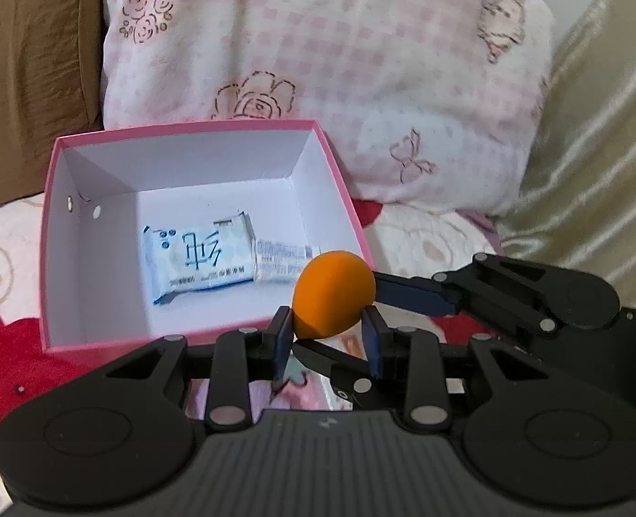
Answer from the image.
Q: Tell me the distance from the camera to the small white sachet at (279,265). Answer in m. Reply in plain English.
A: The camera depth at the small white sachet at (279,265) is 0.350 metres.
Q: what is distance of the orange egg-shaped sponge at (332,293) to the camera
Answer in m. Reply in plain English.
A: Seen from the camera, the orange egg-shaped sponge at (332,293) lies at a depth of 0.149 metres.
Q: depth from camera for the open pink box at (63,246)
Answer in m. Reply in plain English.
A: The camera sees the open pink box at (63,246) at a depth of 0.259 metres.
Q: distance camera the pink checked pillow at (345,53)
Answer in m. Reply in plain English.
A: Measured from the camera, the pink checked pillow at (345,53) is 0.326 metres away.
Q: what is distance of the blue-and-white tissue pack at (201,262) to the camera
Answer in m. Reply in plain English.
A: From the viewpoint of this photo, the blue-and-white tissue pack at (201,262) is 0.337 metres away.
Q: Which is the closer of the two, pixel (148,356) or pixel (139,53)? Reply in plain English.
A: Measured from the camera, the closer of pixel (148,356) and pixel (139,53) is pixel (148,356).
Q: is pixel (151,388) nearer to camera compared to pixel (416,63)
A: yes
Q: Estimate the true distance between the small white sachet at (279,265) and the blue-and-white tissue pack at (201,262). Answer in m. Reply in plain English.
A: The distance of the small white sachet at (279,265) from the blue-and-white tissue pack at (201,262) is about 0.081 metres.
